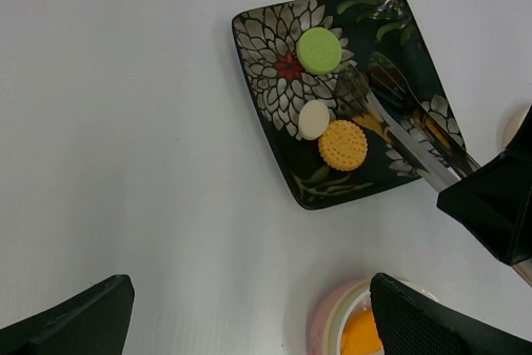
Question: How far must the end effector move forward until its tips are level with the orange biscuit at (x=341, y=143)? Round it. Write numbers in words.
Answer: nine inches

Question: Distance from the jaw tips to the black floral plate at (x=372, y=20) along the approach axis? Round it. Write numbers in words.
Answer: thirteen inches

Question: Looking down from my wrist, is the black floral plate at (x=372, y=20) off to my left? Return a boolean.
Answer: false

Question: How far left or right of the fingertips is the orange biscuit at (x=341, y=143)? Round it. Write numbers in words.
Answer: right by three inches

